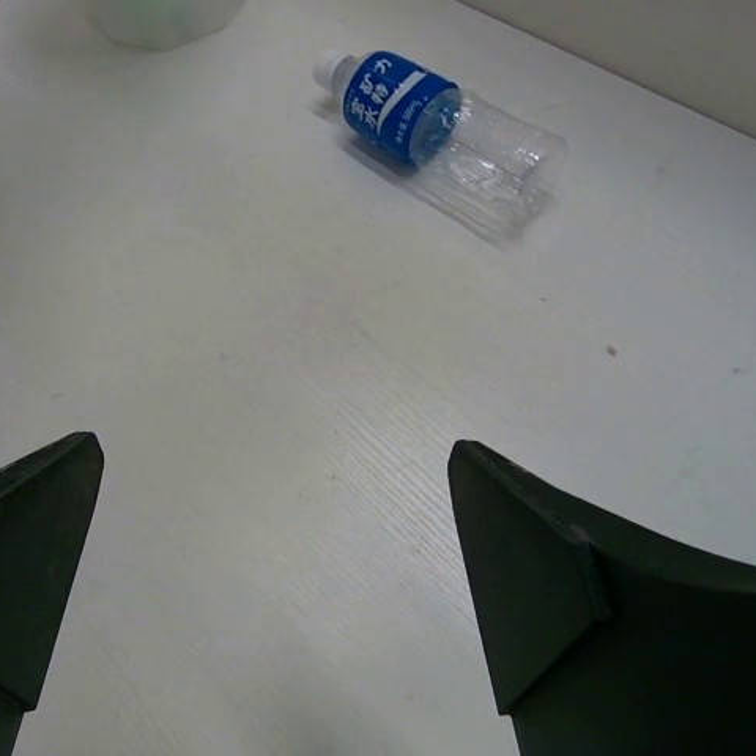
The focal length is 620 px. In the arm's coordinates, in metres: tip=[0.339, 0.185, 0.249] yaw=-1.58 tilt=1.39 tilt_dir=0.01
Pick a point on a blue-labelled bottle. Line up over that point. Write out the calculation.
Blue-labelled bottle: pixel (402, 106)
Going straight down, the gripper lands at: (337, 611)
Gap right in the image ~ 0.059 m
Gap up in the image ~ 0.328 m
Image right, in the arm's axes = (cos(yaw), sin(yaw)) = (cos(-1.58), sin(-1.58)) = (-0.009, -1.000)
Image up, in the arm's axes = (-sin(yaw), cos(yaw)) = (1.000, -0.009)
Move = gap right * image right + gap up * image up = 0.059 * (-0.009, -1.000) + 0.328 * (1.000, -0.009) = (0.327, -0.062) m
Target = tip + move = (0.339, 0.185) + (0.327, -0.062) = (0.666, 0.123) m
Distance to move = sqrt(0.327**2 + (-0.062)**2) = 0.333 m
Lined up before the move (within 0.02 m)? 0.333 >= 0.02, so no
